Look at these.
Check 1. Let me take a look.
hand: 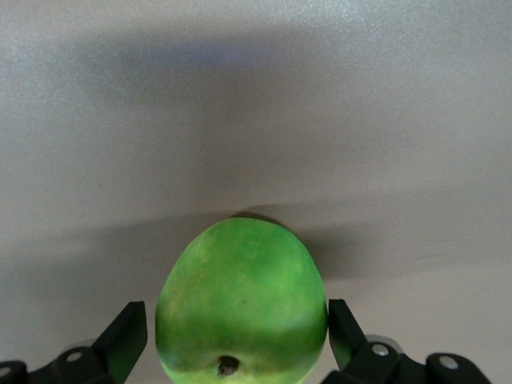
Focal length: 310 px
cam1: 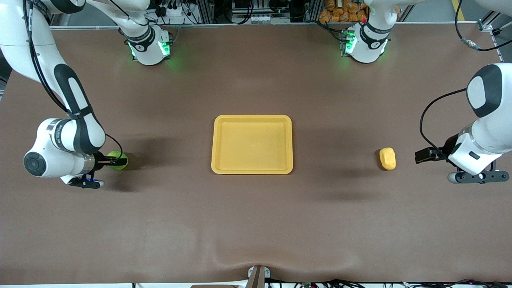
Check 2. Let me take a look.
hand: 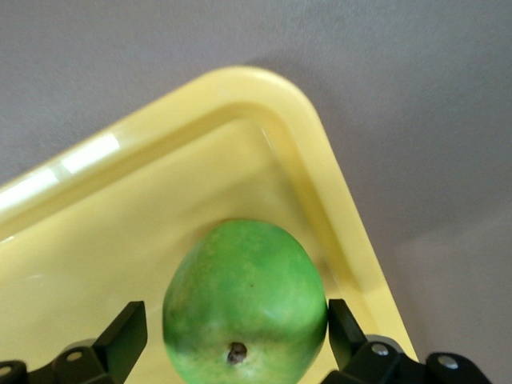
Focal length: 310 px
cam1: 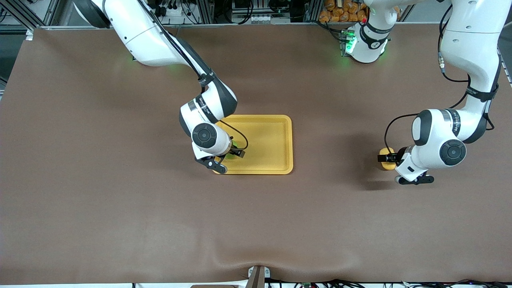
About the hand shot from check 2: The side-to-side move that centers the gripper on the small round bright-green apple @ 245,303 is 0.006 meters to the right.
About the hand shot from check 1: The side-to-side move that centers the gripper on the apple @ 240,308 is 0.004 meters to the right.
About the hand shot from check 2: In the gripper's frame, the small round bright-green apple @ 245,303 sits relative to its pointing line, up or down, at 0.020 meters up.
